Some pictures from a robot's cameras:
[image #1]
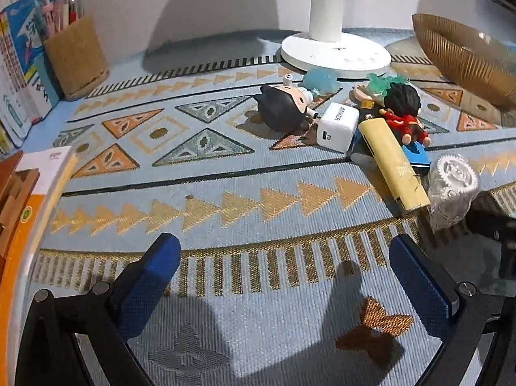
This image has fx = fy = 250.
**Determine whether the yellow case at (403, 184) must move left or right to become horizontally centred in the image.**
left

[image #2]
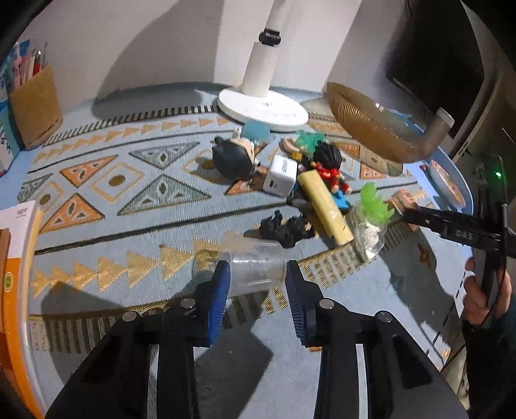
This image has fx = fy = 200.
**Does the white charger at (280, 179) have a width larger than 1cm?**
Yes

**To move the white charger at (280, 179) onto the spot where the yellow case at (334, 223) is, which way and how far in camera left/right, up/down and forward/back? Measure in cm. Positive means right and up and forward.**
[+5, -4, -1]

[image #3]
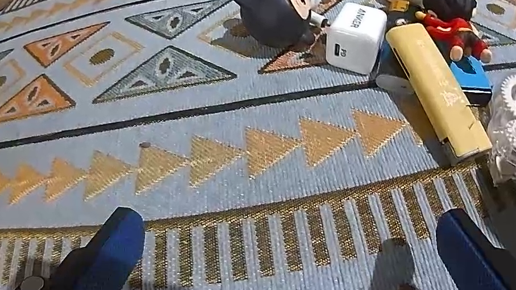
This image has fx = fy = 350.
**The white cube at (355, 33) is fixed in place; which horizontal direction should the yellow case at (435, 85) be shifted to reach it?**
left

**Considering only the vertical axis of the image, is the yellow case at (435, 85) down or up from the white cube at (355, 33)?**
down

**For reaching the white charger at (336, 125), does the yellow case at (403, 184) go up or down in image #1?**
up

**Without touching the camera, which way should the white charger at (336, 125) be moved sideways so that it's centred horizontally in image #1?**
left

